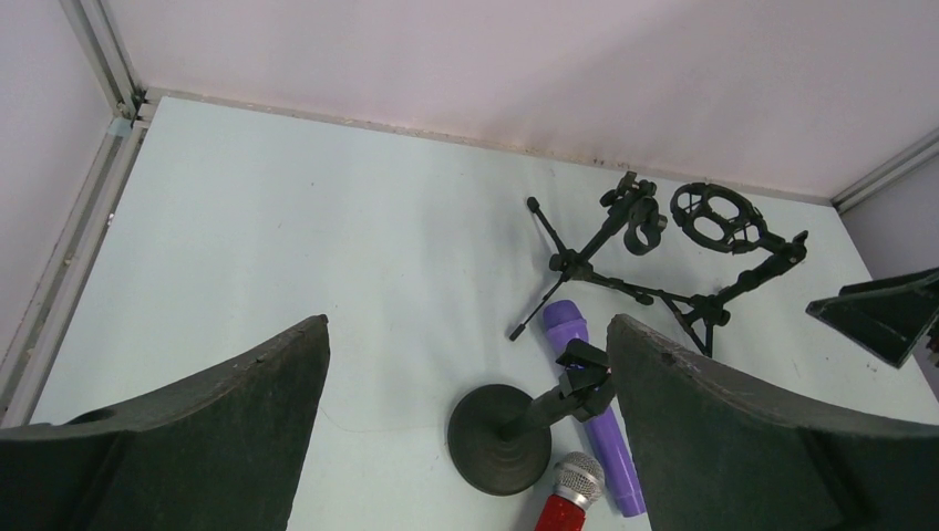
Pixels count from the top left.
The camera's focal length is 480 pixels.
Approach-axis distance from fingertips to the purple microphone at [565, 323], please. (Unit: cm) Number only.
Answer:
21.4
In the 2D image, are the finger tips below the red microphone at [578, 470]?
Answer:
no
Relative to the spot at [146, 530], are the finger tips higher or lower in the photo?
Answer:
higher
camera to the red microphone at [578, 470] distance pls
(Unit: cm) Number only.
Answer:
45.4
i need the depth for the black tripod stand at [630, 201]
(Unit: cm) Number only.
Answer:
46.4
